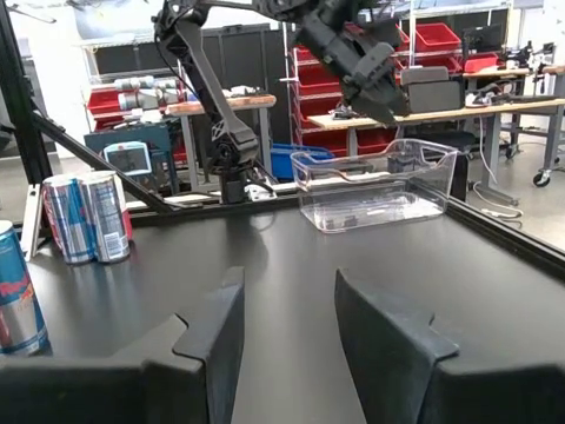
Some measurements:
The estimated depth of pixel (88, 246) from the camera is 22.9 inches.
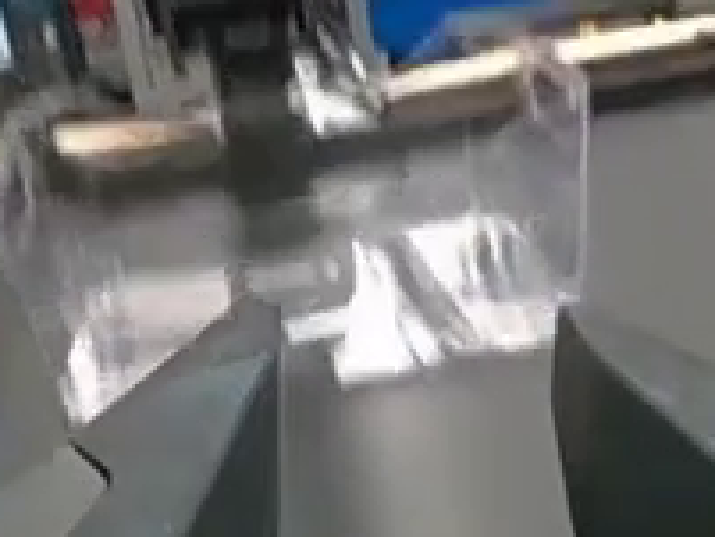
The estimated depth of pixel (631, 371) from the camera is 3.6 inches.
